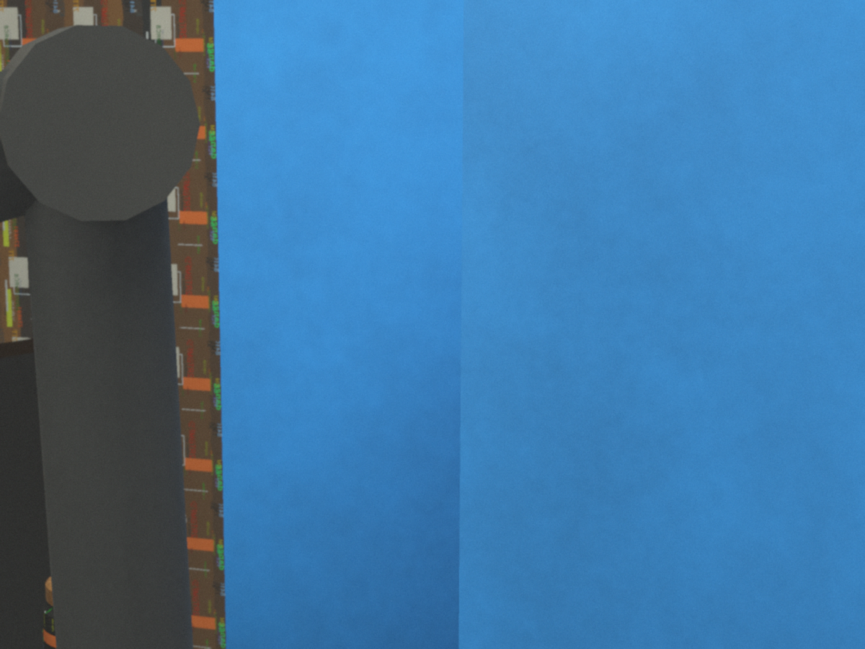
Operator: In terms of depth, which comes first from the camera: pixel column 839, row 582 or pixel column 420, row 606?
Robot: pixel column 839, row 582
Operator: how far pixel column 39, row 167 from pixel column 839, row 582
Report lengths in mm.
Robot: 365 mm
Operator: Where along the depth axis is pixel column 221, row 598, counting from the camera? Report lengths in mm.
Robot: 3600 mm
Operator: From where this photo was taken, how far away is pixel column 39, row 167? Report lengths in mm.
Robot: 474 mm
